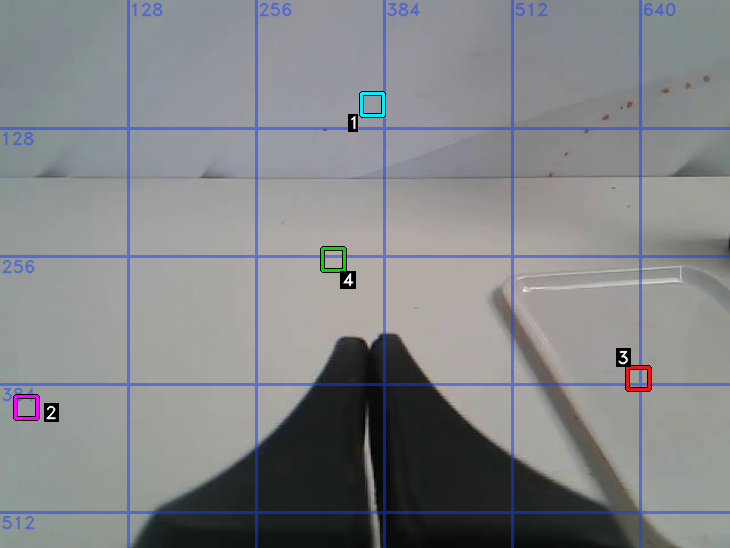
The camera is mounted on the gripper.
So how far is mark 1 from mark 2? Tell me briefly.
The estimated distance from mark 2 to mark 1 is 43 centimetres.

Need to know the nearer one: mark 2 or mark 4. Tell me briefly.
Depth-wise, of mark 2 and mark 4, the nearer is mark 2.

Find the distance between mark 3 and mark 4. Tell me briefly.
A string stretched from mark 3 to mark 4 would measure 27 centimetres.

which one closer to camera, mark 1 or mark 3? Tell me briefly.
Looking at mark 1 and mark 3, the camera sits closer to mark 3.

